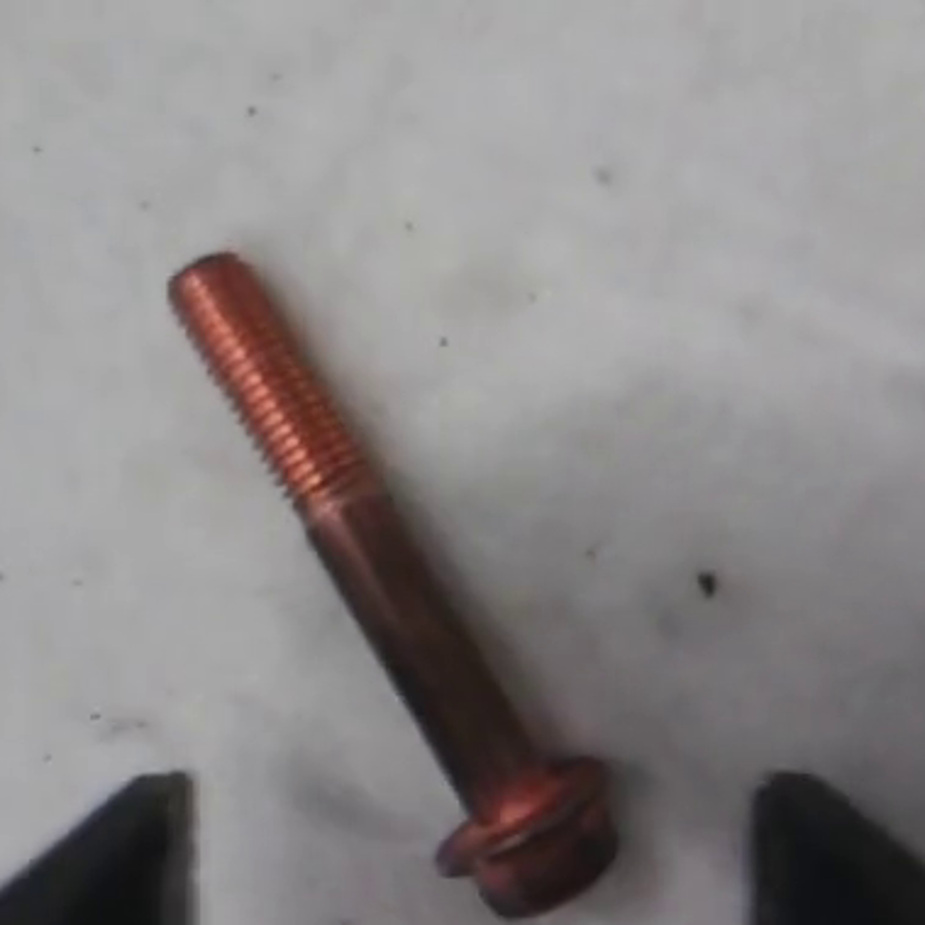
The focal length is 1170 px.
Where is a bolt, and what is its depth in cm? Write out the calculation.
Location: (389, 589)
Opposite edges: (275, 296), (562, 903)
Span in pixels = √((562 − 275)² + (903 − 296)²) = 671 px
Actual span ≈ 7.4 cm
Distance from the camera = focal length × actual span ÷ span in pixels = 1170 × 7.4 ÷ 671 = 12.9 cm
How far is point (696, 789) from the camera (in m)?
0.133
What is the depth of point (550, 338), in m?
0.125
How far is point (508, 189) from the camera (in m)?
0.123
